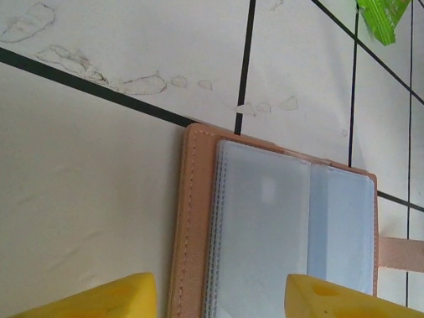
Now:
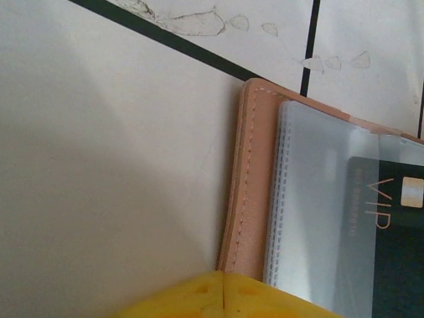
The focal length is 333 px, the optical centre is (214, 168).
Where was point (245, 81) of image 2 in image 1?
[186, 127]
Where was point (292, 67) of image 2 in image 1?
[226, 113]
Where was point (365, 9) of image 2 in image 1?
[291, 63]
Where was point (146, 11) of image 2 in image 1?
[101, 79]
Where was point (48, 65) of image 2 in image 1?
[24, 124]
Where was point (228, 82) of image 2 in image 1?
[172, 129]
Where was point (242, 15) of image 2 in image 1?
[181, 76]
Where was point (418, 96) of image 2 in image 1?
[346, 130]
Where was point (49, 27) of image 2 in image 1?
[25, 96]
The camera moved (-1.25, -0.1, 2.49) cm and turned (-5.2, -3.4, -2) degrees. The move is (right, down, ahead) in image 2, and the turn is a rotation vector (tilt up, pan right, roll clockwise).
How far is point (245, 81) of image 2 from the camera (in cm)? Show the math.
Match in image 1: (186, 127)
Lens distortion: small
Without the rotation = (186, 127) rotated by (5.2, 3.4, 2) degrees = (208, 95)
Disparity in x = 208 - 245 = -37 px
Pixels from centre = 208 - 214 = -6 px
Depth = (focal length * move right - pixels from centre * move ahead) / disparity = (333 * (-1.25) - (-6) * 2.49) / (-37) = (-416.25 - (-14.94)) / (-37) = -401.31 / (-37) = 10.8 cm
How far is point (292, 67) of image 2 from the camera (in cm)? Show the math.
Match in image 1: (226, 113)
Lens distortion: small
Without the rotation = (226, 113) rotated by (5.2, 3.4, 2) degrees = (249, 82)
Disparity in x = 249 - 292 = -43 px
Pixels from centre = 249 - 214 = 35 px
Depth = (focal length * move right - pixels from centre * move ahead) / disparity = (333 * (-1.25) - 35 * 2.49) / (-43) = (-416.25 - 87.15) / (-43) = -503.4 / (-43) = 11.7 cm
